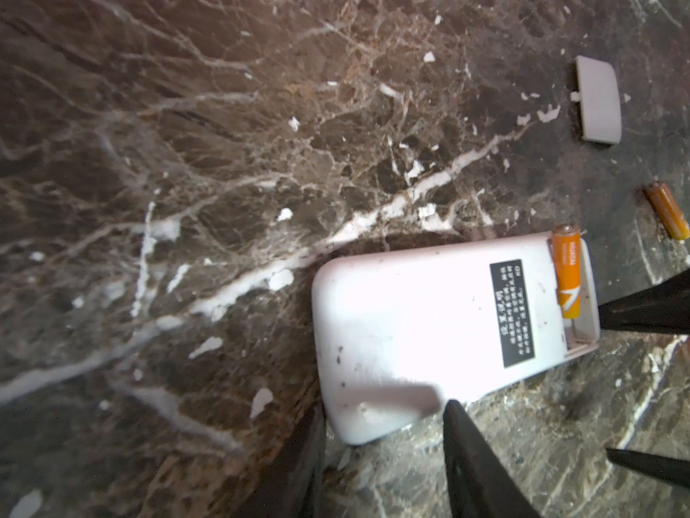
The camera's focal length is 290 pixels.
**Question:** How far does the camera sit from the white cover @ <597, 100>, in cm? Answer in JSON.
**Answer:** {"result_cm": 17.4}

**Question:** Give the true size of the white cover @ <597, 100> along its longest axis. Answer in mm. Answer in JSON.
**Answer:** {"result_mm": 51}

